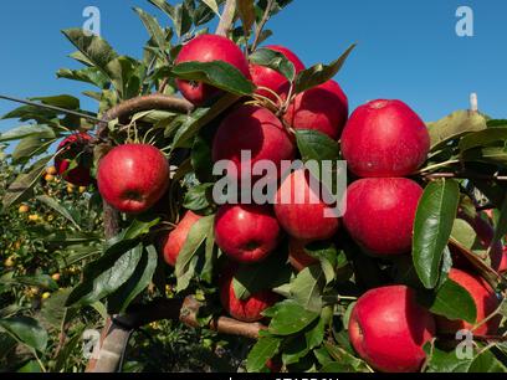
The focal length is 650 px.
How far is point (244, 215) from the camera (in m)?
0.65
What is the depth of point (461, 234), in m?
0.61
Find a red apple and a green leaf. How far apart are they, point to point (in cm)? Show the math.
Red apple: pixel (384, 139), depth ≈ 58.5 cm
Green leaf: pixel (434, 227), depth ≈ 54.7 cm
Offset across the image ≈ 8.5 cm
Depth offset = 58.5 - 54.7 = 3.8 cm
Total distance = sqrt(offset across the image^2 + depth offset^2) = sqrt(8.5^2 + 3.8^2) = 9.3 cm
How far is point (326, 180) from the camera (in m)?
0.61
